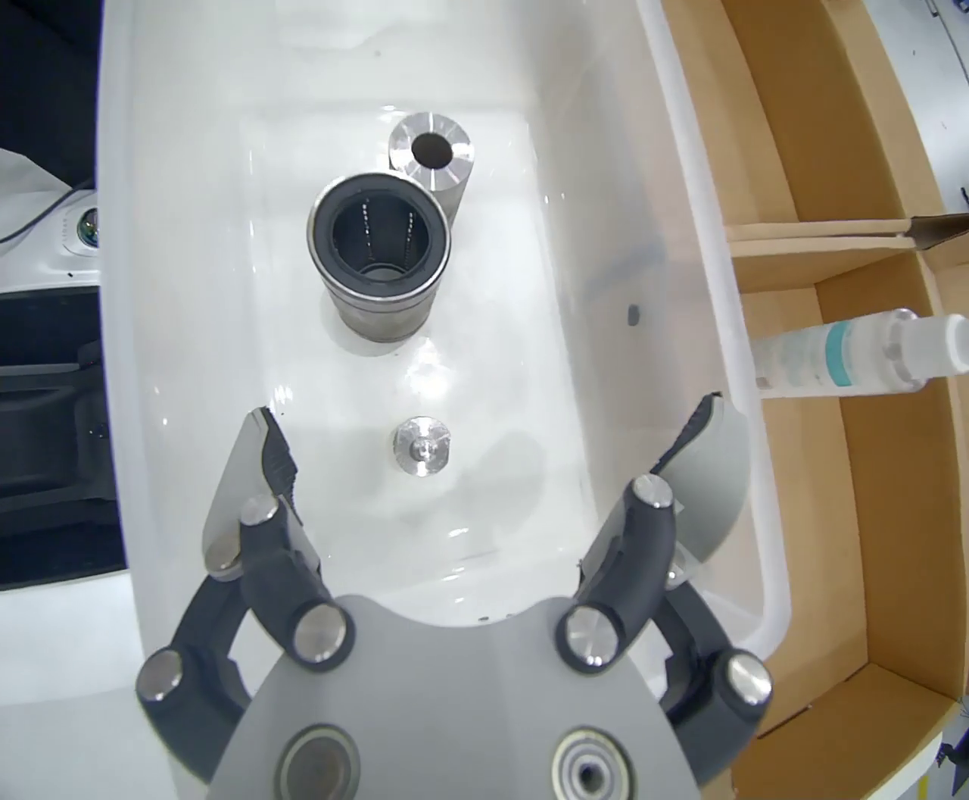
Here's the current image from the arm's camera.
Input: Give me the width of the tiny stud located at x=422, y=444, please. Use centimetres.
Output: 3.0
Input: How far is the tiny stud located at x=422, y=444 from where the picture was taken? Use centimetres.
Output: 19.3
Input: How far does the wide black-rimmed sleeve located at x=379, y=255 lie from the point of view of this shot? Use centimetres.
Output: 18.0
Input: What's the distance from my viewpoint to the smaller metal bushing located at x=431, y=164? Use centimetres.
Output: 15.9
